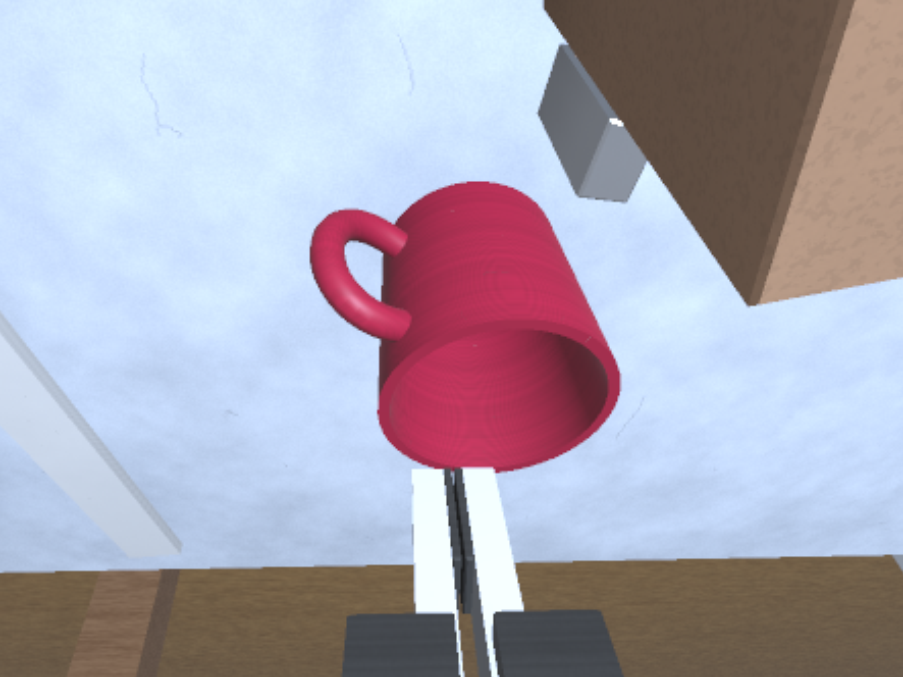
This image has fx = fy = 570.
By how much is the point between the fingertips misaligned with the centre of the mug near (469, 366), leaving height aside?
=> about 23 millimeters
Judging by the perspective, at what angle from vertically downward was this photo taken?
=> about 45 degrees
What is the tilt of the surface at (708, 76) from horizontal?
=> about 90 degrees
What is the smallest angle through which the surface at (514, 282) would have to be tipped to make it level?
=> about 87 degrees
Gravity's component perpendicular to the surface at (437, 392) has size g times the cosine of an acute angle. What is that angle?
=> about 88 degrees
